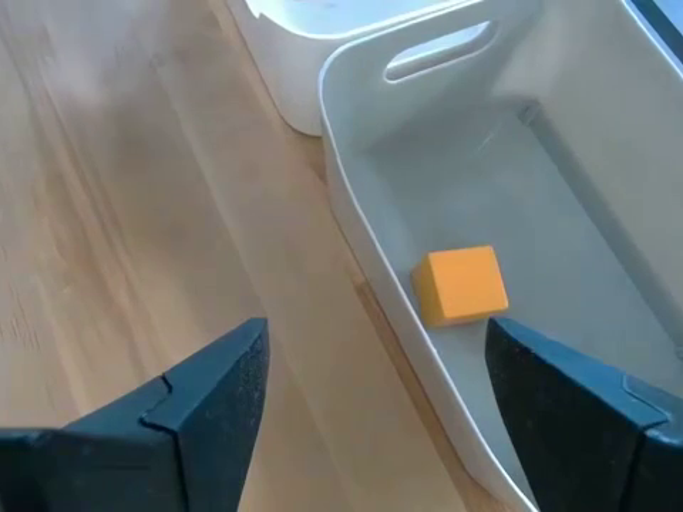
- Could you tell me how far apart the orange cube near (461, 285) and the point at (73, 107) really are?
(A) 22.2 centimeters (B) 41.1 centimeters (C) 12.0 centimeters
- (A)
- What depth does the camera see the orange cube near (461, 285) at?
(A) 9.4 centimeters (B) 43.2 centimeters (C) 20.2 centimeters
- (C)
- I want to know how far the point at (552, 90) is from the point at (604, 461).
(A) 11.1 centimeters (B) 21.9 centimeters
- (B)
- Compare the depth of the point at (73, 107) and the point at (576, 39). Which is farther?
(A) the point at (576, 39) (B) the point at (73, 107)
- (B)
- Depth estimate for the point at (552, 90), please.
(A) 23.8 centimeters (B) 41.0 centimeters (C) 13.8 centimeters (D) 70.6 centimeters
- (A)
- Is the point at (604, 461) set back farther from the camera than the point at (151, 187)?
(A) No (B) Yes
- (A)
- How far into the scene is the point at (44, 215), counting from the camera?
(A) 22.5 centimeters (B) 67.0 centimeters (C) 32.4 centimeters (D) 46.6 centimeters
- (A)
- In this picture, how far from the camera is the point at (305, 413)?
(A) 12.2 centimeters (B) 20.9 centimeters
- (B)
